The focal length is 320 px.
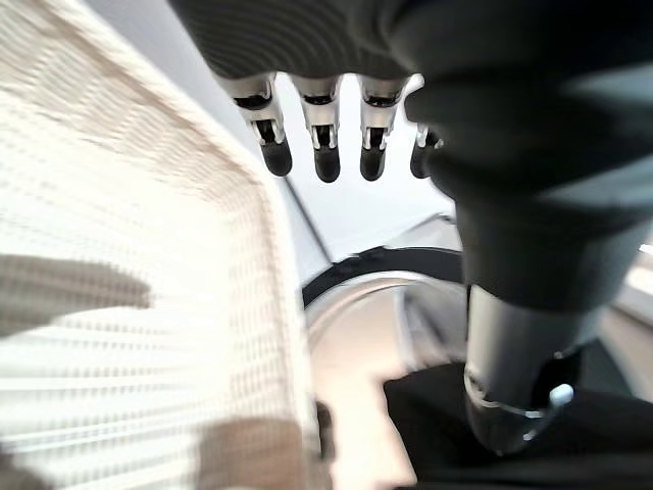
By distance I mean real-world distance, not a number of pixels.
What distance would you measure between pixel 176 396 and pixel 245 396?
0.187ft

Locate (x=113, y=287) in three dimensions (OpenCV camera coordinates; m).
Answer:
(-0.143, 0.016, 0.209)

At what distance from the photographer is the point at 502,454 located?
0.426 feet

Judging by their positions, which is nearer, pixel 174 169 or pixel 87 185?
pixel 87 185

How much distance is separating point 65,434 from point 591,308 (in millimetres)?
224

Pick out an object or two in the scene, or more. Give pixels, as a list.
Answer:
- woven basket wall [122,287]

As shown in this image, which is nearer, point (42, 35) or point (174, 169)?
point (42, 35)

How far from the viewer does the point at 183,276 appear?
25.7 cm

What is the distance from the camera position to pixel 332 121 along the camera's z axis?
143 mm

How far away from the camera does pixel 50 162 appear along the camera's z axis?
0.197 m

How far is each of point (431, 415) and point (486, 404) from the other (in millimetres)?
80

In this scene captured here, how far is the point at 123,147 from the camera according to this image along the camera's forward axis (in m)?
0.242

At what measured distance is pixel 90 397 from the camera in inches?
6.95

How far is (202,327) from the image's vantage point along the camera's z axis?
0.845 ft

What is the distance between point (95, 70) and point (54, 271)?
0.124m

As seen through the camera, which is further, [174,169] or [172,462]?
[174,169]

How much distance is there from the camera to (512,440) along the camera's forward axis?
0.091m

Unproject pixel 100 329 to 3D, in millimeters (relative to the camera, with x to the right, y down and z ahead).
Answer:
(-140, 40, 193)
